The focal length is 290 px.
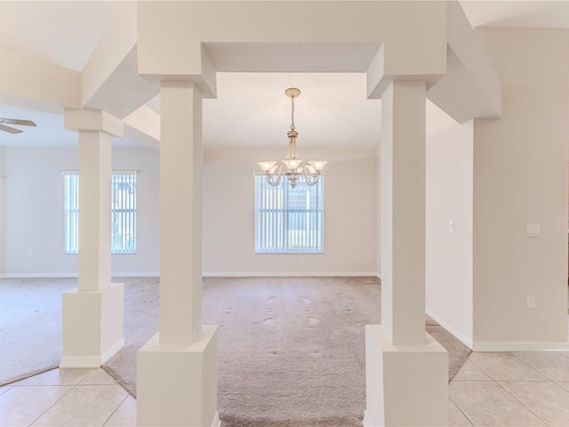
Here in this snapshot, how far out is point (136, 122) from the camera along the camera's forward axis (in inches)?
141

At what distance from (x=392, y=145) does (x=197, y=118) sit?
1.12m

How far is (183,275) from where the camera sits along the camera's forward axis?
1.59m

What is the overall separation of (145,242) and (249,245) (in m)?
2.19

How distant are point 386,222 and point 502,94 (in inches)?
87.4

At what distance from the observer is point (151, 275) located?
240 inches

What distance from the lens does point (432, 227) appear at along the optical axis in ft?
12.0

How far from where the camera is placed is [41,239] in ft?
20.1

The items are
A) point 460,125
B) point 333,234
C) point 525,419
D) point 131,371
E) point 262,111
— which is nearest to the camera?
point 525,419

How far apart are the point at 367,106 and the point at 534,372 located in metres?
3.49

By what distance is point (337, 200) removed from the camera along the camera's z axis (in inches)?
238

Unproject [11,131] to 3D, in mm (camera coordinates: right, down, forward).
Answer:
(-3021, -904, 3254)

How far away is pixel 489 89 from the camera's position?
236 cm

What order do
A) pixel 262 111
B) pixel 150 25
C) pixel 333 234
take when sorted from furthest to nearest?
1. pixel 333 234
2. pixel 262 111
3. pixel 150 25

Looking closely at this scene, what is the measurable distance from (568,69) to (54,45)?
5.03m

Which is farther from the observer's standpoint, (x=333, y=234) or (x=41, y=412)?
(x=333, y=234)

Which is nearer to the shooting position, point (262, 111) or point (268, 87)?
point (268, 87)

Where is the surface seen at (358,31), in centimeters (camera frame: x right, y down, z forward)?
(40, -98, 153)

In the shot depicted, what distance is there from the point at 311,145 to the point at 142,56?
179 inches

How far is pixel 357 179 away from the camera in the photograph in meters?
6.01

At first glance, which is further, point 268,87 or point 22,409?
point 268,87

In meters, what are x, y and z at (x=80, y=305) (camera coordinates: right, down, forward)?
(-1.84, 0.83, 2.64)

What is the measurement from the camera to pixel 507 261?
2.77 m
